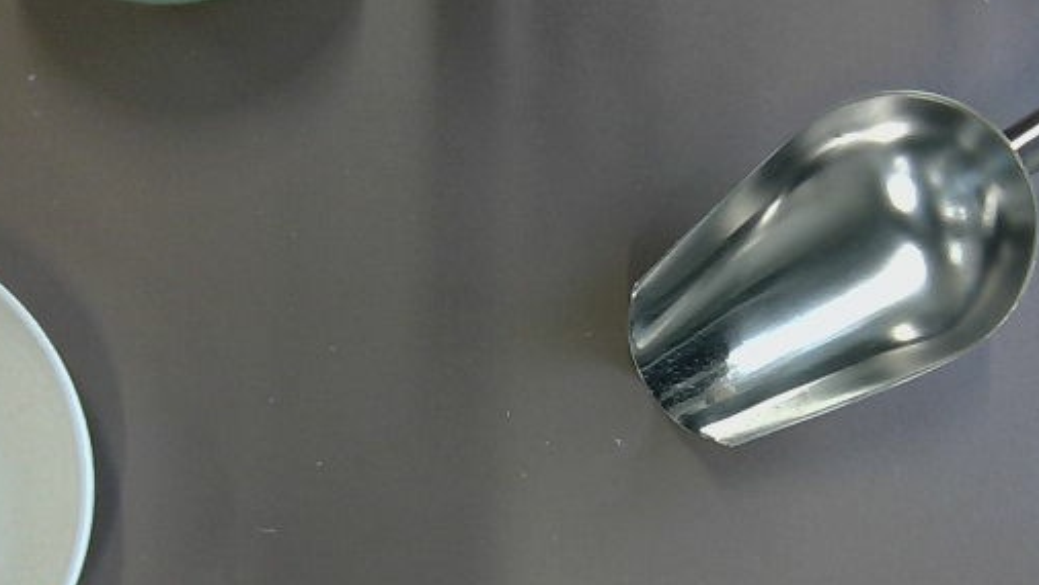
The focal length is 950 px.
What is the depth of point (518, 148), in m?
0.369
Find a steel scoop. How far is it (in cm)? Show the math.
Pixel: (871, 251)
Endpoints: (898, 92), (1008, 313)
Span in the image = sqrt((1008 - 898)^2 + (313 - 92)^2) = 247 px
Physical span: about 8.6 cm
Distance = focal length * physical span / span in the image = 950 * 8.6 / 247 = 33.1 cm
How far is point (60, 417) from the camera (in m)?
0.361
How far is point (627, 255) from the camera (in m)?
0.368
